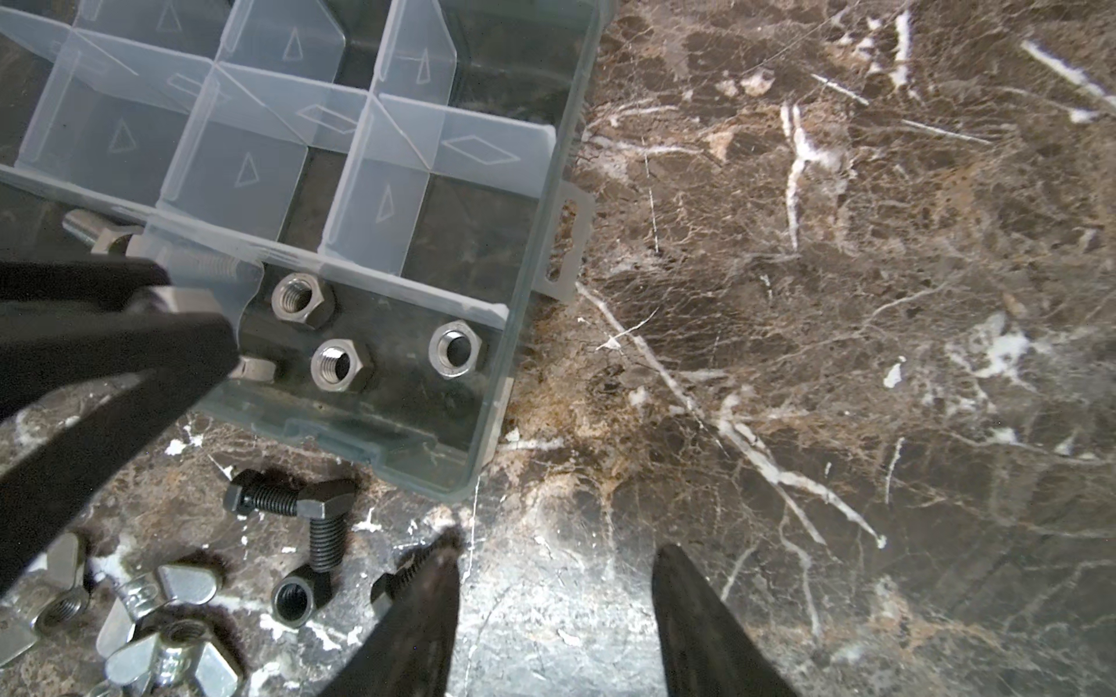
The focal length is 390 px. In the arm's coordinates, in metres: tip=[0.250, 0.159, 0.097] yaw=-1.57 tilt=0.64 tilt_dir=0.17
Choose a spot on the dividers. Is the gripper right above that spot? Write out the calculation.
Dividers: pixel (480, 150)
Going straight down, the gripper lands at: (578, 493)
Error right in the picture ≈ -0.037 m
Error up in the picture ≈ 0.139 m
Picture right, in the arm's axes = (cos(yaw), sin(yaw)) = (cos(-1.57), sin(-1.57)) = (0.001, -1.000)
Picture up, in the arm's axes = (-sin(yaw), cos(yaw)) = (1.000, 0.001)
Move = error right · picture right + error up · picture up = -0.037 · (0.001, -1.000) + 0.139 · (1.000, 0.001) = (0.139, 0.037) m
New position = tip + move = (0.250, 0.159) + (0.139, 0.037) = (0.389, 0.196) m
Length of the move = √(0.139² + 0.037²) = 0.144 m
Lined up (within 0.02 m)? 0.144 ≥ 0.02, so no
